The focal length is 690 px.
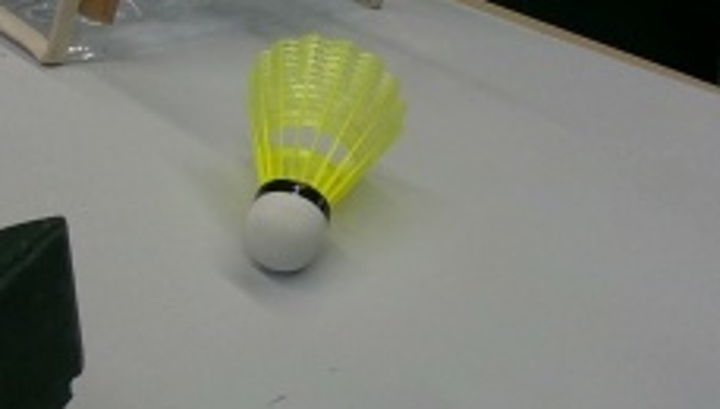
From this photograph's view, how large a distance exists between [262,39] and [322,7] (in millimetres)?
83

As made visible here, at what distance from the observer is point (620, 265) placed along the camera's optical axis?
0.858ft

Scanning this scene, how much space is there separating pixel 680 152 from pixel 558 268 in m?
0.15

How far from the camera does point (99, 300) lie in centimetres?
20.5

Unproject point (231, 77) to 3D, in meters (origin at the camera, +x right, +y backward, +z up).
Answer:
(-0.067, -0.354, 0.066)

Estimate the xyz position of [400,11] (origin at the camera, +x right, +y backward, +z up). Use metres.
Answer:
(0.030, -0.496, 0.141)

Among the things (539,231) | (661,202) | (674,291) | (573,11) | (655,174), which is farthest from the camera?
(573,11)

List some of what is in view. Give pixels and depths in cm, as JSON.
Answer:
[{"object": "shuttlecock", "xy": [315, 140], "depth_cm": 23.3}]

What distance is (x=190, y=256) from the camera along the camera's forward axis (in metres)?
0.23

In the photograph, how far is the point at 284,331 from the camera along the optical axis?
0.676 feet

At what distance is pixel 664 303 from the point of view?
246mm

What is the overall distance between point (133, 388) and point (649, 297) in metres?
0.18

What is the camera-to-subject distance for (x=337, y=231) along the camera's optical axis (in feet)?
0.83

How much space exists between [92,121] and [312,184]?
4.94 inches

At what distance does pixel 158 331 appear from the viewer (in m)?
0.20

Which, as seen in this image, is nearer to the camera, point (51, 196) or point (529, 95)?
point (51, 196)

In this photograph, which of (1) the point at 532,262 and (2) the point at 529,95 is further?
(2) the point at 529,95

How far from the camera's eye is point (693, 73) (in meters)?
1.72
